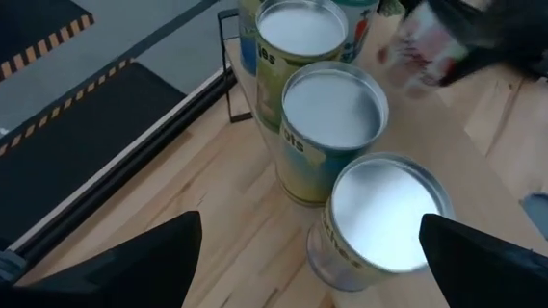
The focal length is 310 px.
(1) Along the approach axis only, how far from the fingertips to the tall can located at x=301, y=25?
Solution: It's 6.0 in.
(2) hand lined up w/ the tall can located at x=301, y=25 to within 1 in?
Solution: no
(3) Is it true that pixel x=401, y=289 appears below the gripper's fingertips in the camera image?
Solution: Yes.
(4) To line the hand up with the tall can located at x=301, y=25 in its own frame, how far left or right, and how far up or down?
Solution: Go 0.1 in to the left and 3.2 in up.
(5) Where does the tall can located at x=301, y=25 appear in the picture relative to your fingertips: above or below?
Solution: In the picture, the tall can located at x=301, y=25 is above the fingertips.
